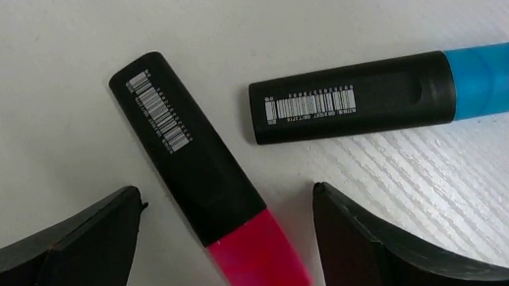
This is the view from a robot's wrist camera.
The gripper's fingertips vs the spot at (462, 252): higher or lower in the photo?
Higher.
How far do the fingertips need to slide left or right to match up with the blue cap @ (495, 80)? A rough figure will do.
Right: 9 centimetres.
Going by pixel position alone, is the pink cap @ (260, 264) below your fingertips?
Yes.
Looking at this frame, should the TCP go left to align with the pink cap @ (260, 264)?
No.
